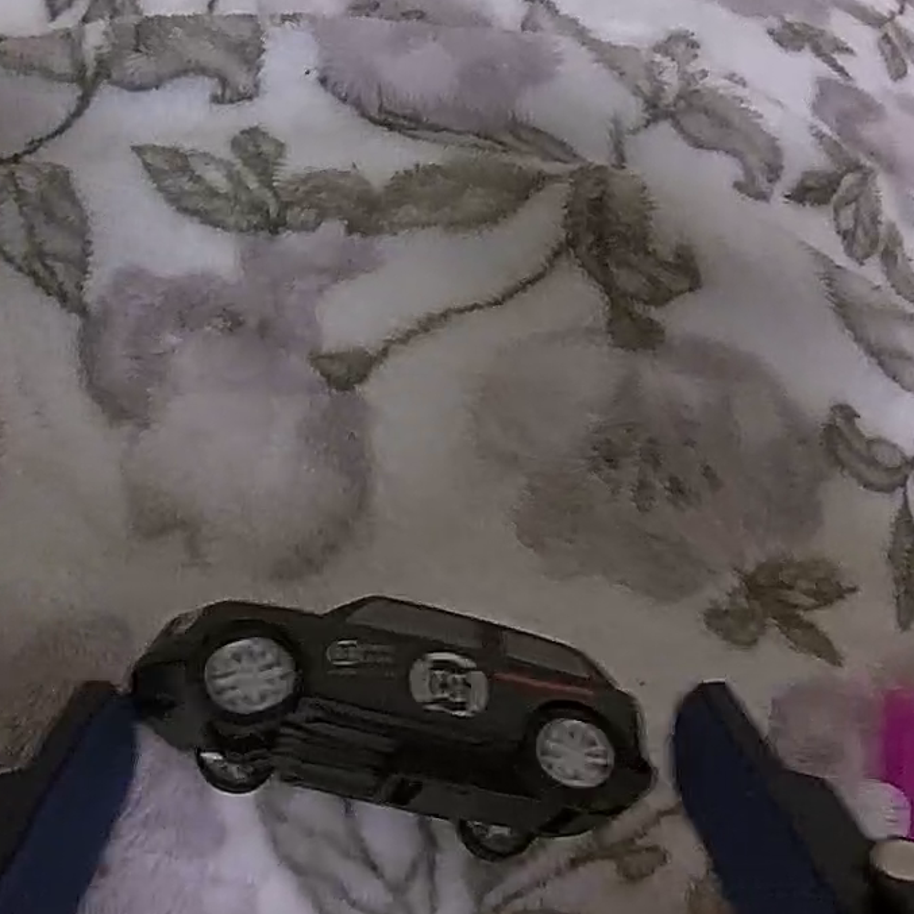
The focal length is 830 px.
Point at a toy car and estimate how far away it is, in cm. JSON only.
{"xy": [394, 717], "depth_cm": 10.3}
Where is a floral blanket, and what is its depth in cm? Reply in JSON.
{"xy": [266, 301], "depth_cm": 15.1}
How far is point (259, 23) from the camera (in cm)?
16.3
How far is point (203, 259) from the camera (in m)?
0.15
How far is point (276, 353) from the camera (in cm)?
14.8
